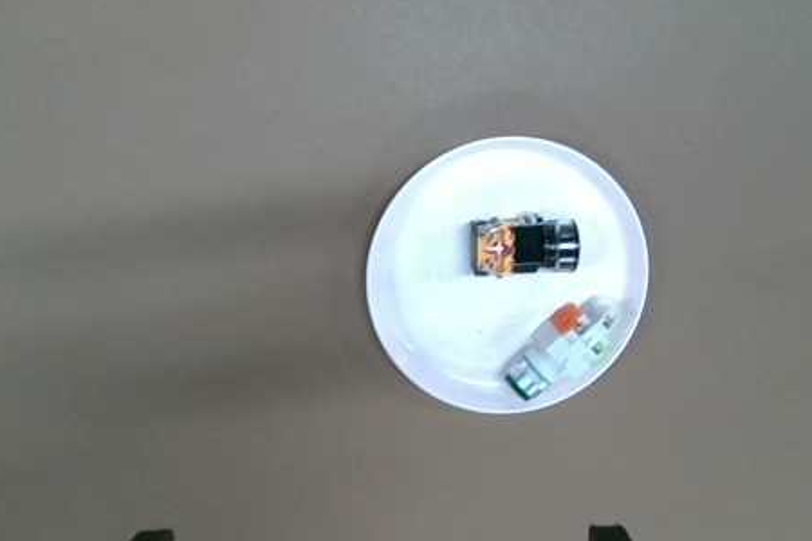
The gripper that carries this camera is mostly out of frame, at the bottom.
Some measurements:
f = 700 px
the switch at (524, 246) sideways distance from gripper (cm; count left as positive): -7
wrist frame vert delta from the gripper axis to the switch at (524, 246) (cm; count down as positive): -5
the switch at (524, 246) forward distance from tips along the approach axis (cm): 28
